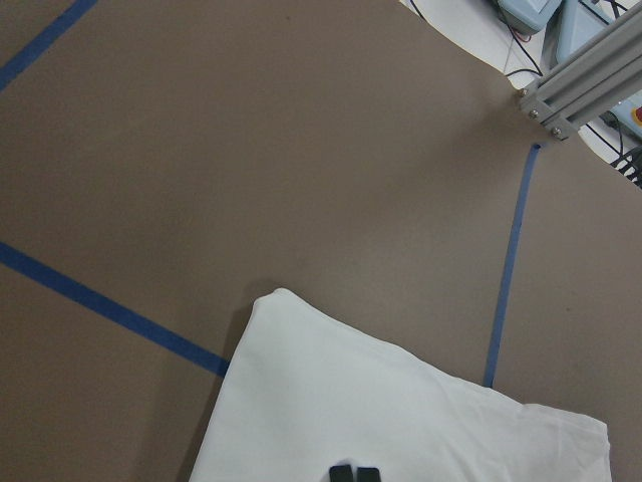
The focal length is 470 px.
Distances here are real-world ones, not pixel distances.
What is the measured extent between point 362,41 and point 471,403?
0.33 meters

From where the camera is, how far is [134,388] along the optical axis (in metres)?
0.26

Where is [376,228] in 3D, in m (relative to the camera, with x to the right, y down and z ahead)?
(0.044, -0.012, 0.370)

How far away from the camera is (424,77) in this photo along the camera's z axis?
45.9 cm

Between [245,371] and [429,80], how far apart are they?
1.091 feet

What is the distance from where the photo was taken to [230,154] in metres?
0.34

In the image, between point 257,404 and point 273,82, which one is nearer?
point 257,404

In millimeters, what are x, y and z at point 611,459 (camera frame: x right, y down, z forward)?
(243, 181, 388)

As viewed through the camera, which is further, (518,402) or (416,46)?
(416,46)

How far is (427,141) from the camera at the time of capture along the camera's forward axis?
1.412ft

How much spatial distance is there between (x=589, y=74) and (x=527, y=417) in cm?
31.9

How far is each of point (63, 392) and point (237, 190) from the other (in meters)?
0.16

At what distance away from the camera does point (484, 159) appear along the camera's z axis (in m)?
0.45

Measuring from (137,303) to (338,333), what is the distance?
132 millimetres

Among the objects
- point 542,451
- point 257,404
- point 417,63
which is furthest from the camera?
point 417,63

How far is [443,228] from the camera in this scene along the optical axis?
0.40 metres

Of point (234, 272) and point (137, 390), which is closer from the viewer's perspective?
point (137, 390)

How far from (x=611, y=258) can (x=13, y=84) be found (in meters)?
0.54

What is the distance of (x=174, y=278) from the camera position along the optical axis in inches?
11.49

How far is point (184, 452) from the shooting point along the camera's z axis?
26.1 cm

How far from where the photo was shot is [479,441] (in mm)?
342

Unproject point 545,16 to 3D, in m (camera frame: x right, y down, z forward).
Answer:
(0.357, -0.363, 0.743)

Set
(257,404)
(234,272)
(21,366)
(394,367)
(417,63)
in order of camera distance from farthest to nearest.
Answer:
1. (417,63)
2. (394,367)
3. (234,272)
4. (257,404)
5. (21,366)
